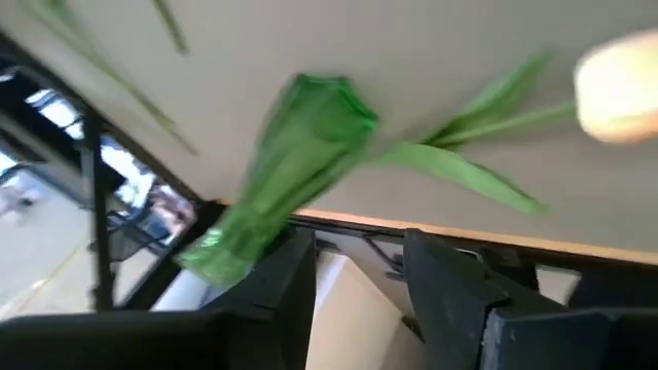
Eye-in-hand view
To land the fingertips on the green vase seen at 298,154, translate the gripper 3.2 cm left, 0.4 cm up and 9.1 cm forward.
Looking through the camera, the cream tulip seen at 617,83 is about 10.6 cm away.
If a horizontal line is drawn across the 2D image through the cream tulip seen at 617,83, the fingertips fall below it.
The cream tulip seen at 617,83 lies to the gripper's right.
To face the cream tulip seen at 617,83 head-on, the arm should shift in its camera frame up.
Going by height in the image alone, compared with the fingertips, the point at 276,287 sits lower.
